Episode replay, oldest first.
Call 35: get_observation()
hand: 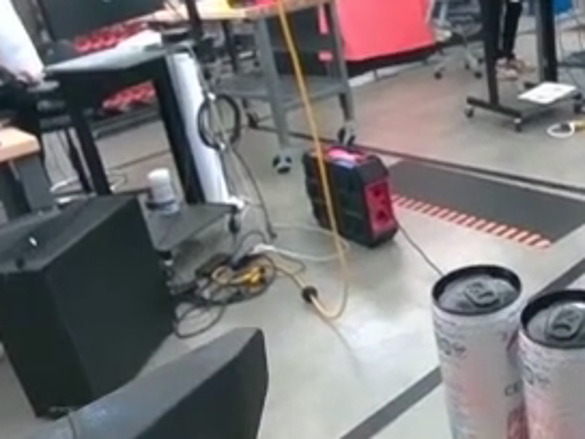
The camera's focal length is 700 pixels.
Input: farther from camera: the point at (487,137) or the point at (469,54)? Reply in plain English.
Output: The point at (469,54) is further away.
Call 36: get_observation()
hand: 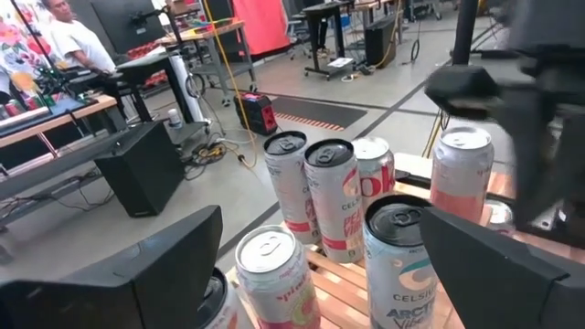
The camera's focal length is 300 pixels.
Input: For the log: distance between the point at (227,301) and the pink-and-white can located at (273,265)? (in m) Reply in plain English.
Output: Just about 0.06 m.
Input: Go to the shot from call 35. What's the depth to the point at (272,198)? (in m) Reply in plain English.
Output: Its depth is about 4.03 m.
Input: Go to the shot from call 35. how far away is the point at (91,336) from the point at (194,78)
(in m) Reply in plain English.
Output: Roughly 1.47 m in a straight line.
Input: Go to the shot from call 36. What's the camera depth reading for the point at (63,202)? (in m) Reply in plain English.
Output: Estimated at 2.48 m.
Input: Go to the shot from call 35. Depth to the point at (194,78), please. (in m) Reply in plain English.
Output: I'd say 3.44 m.
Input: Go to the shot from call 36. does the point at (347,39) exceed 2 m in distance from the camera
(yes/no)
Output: Yes.
